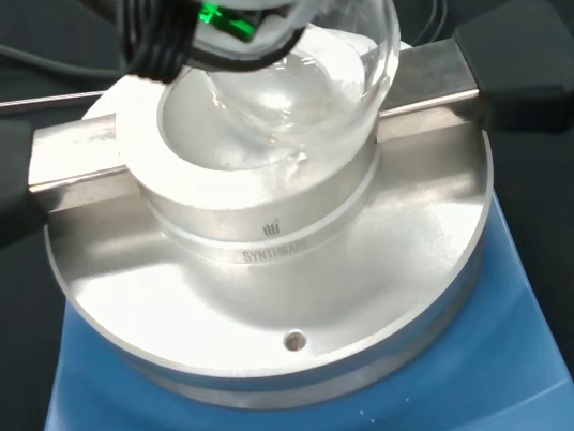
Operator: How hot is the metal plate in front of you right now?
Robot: I can't tell the metal plate's temperature from a photo.
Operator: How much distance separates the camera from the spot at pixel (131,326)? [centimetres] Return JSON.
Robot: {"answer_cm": 18.2}
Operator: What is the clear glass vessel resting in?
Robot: The silver ring-shaped metal holder
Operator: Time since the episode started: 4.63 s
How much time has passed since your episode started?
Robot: 4.63 s
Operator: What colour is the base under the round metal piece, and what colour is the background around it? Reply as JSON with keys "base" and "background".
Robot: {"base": "blue", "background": "black"}
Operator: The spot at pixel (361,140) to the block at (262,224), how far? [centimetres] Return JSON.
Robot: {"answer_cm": 3.5}
